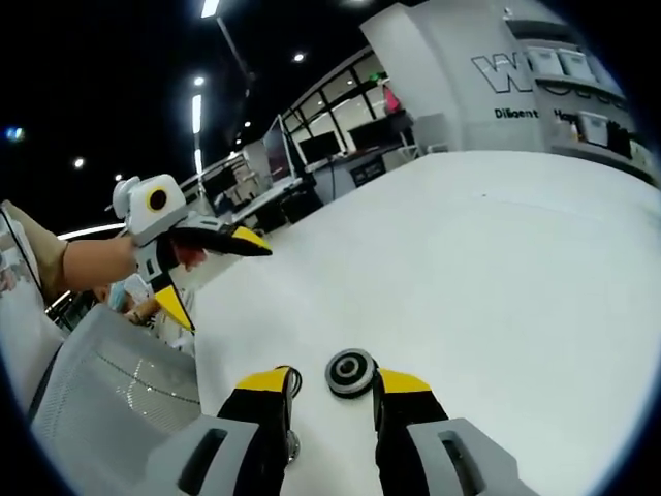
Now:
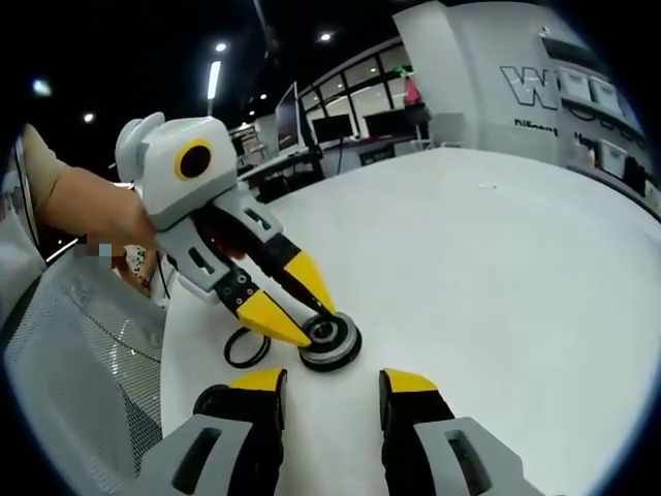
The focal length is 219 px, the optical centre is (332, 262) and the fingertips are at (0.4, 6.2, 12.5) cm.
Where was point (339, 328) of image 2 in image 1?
[359, 363]
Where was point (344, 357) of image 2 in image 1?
[366, 386]
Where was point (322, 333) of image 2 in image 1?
[346, 368]
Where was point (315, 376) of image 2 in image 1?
[342, 403]
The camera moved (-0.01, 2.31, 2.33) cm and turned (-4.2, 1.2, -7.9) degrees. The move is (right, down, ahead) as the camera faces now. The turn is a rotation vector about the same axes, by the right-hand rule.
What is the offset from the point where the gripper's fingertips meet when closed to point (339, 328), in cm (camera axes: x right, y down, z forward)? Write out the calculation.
Same point in image 1: (359, 363)
Lens distortion: too large to triangulate
Depth by eye ≈ 13.9 cm
Right of the camera = (x − centre x) × depth / focal length = (339 − 332) × 13.9 / 219 = 0.4 cm
Down from the camera = (y − centre y) × depth / focal length = (328 − 262) × 13.9 / 219 = 4.2 cm
From the fingertips = (right, down, depth) − fingertips = (0.4, 4.2, 13.9) − (0.4, 6.2, 12.5) = (0.0, -2.0, 1.4) cm
Between the fingers? no
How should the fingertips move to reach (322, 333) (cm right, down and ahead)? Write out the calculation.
Same point in image 1: (346, 368)
Lens distortion: too large to triangulate
Depth by eye ≈ 13.9 cm
Right of the camera ≈ -0.7 cm
Down from the camera ≈ 4.7 cm
From the fingertips = (right, down, depth) − fingertips = (-0.7, 4.7, 13.9) − (0.4, 6.2, 12.5) = (-1.1, -1.5, 1.4) cm
Between the fingers? maybe
